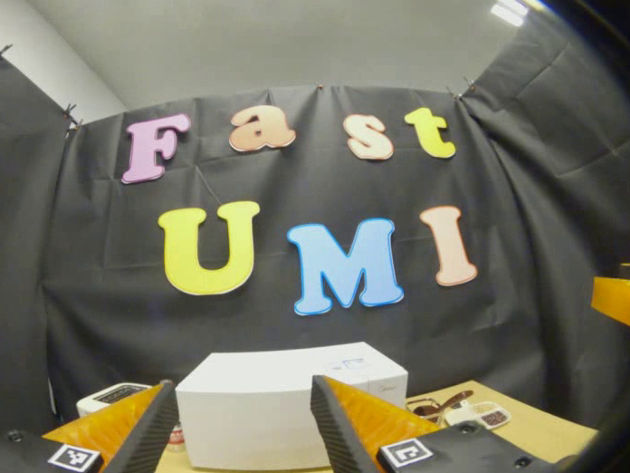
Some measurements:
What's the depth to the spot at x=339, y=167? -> 106.4 cm
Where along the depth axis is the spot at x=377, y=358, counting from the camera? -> 58.2 cm
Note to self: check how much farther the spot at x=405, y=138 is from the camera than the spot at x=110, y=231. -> 33.0 cm
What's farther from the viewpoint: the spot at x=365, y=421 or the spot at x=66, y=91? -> the spot at x=66, y=91
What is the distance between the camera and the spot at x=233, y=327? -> 81.1 cm
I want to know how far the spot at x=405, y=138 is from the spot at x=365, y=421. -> 128.0 cm
